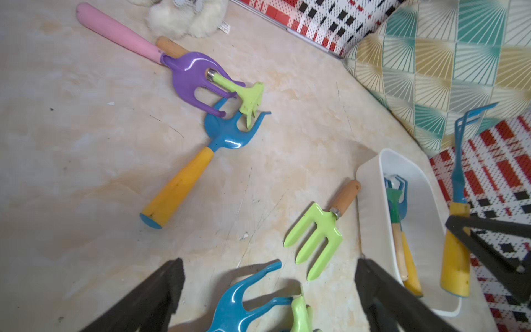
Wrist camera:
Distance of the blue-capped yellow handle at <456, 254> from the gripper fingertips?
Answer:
26.2 cm.
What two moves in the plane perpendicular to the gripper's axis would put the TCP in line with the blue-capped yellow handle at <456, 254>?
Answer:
22.4 cm right and 10.2 cm down.
